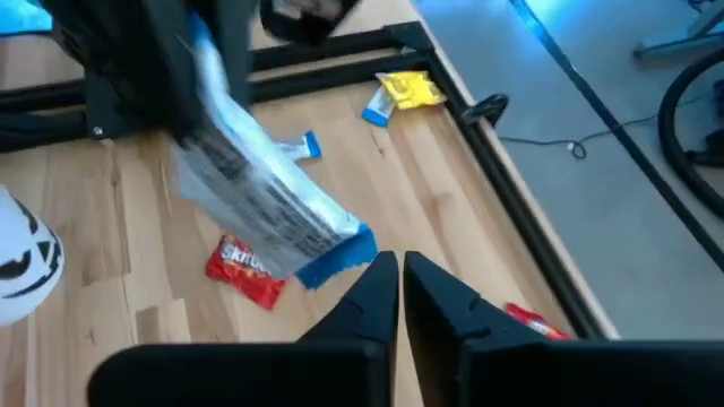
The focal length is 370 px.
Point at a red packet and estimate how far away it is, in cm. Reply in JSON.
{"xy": [234, 267], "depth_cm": 36.0}
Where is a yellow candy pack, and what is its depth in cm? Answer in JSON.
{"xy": [413, 91], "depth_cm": 48.4}
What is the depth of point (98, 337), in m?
0.330
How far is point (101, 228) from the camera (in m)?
0.375
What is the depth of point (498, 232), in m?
0.424
